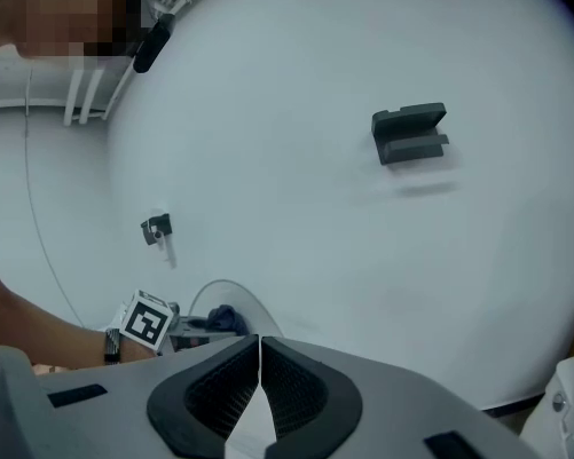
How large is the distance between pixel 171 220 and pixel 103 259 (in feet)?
3.64

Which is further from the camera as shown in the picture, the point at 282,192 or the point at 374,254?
the point at 282,192

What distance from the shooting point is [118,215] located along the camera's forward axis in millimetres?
1121

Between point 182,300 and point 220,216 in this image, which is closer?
point 220,216

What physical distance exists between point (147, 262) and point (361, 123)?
139.3 cm

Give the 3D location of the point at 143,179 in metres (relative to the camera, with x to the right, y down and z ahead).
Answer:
(-0.888, -0.350, 0.863)

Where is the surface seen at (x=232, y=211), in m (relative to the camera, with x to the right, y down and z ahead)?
(-0.200, -0.070, 0.613)

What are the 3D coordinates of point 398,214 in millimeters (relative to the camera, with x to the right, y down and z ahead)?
(280, -42, 409)

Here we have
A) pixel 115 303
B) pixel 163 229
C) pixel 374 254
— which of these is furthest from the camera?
pixel 115 303

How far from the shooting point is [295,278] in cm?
53.9

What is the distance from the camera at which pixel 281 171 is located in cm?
52.3

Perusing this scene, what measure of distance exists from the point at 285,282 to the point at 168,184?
0.75 meters

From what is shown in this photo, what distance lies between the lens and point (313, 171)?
1.589 ft

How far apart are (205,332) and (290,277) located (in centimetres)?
34.3

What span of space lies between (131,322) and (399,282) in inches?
22.89

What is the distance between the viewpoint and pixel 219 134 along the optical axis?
1.967ft

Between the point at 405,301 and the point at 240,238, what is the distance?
1.841ft

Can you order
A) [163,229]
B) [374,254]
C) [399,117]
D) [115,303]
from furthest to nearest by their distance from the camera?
[115,303] → [163,229] → [374,254] → [399,117]

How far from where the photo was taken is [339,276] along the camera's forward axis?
0.48m

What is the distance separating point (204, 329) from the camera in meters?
0.25

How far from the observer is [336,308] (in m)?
0.49

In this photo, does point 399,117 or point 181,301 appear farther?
point 181,301

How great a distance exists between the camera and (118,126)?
100.3 cm
